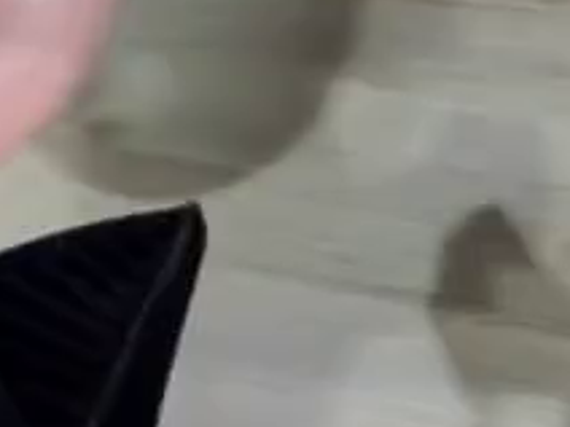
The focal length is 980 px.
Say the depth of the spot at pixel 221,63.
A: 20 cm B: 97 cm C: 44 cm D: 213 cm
C: 44 cm
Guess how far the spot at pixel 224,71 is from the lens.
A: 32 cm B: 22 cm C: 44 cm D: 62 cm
C: 44 cm
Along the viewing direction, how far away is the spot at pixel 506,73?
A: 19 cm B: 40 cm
B: 40 cm
